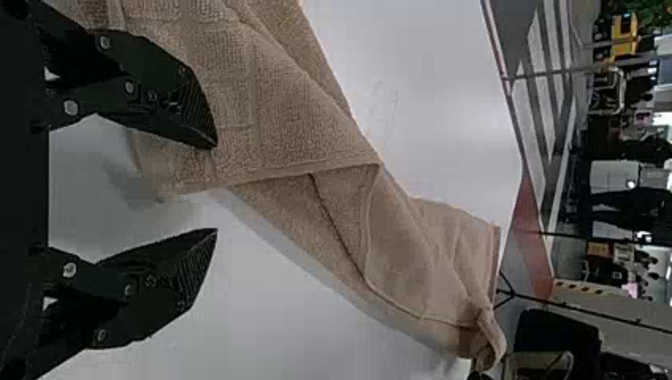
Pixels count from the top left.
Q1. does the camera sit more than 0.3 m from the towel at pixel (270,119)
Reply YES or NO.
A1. NO

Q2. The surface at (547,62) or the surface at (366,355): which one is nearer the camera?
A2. the surface at (366,355)

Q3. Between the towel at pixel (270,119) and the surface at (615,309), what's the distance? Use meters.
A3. 7.06 m

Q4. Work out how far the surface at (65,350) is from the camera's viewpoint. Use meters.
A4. 0.11 m

